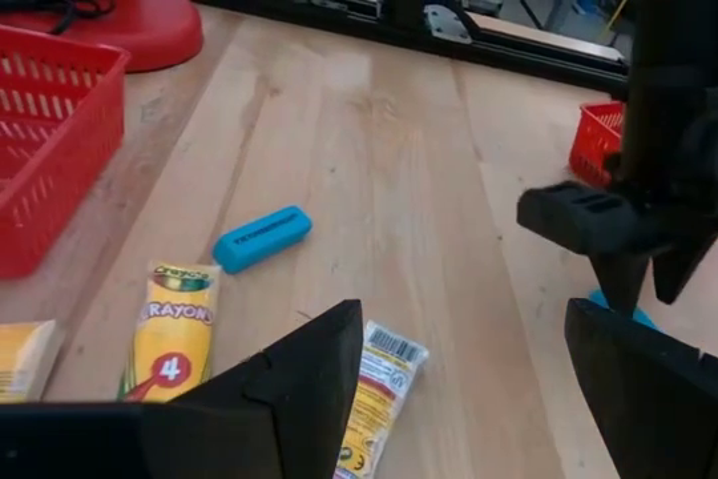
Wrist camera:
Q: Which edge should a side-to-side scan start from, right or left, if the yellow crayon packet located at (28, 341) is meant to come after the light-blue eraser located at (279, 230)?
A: Right
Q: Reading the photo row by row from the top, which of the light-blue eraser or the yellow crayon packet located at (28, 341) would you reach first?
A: The light-blue eraser
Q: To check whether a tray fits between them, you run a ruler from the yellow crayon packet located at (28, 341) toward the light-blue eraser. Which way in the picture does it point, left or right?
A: Right
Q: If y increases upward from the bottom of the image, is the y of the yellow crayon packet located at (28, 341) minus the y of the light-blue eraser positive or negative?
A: Negative
